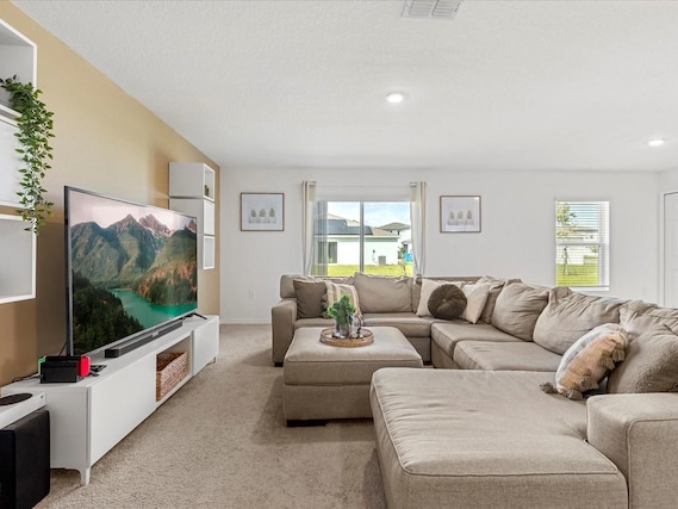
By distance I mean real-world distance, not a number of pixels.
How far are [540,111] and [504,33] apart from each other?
58.4 inches

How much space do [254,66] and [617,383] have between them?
2.69 metres

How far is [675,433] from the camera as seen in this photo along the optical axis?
3.86 ft

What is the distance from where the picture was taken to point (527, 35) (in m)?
2.18

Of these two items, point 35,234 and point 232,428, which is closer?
point 35,234

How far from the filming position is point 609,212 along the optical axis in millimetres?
5942

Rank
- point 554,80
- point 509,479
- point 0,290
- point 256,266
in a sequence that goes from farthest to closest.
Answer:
point 256,266 → point 554,80 → point 0,290 → point 509,479

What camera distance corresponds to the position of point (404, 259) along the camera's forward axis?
5.86m

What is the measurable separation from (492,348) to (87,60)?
3307mm

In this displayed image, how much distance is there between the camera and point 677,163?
17.6 feet

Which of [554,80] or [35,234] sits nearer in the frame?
[35,234]

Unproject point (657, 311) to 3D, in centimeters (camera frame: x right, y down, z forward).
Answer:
(159, 29, 189)

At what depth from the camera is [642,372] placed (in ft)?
4.90

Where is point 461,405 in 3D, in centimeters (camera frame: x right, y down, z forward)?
(53, 65, 163)

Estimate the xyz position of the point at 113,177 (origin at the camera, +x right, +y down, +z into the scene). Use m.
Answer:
(-1.70, -0.58, 2.90)

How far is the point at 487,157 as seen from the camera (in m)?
5.06

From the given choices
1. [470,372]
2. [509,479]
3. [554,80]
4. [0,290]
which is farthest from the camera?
[554,80]

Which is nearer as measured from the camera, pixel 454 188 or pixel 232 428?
pixel 232 428

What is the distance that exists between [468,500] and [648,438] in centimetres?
60

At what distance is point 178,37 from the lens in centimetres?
223

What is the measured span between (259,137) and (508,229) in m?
4.00

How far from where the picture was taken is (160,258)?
297cm

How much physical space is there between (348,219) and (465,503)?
4.91 m
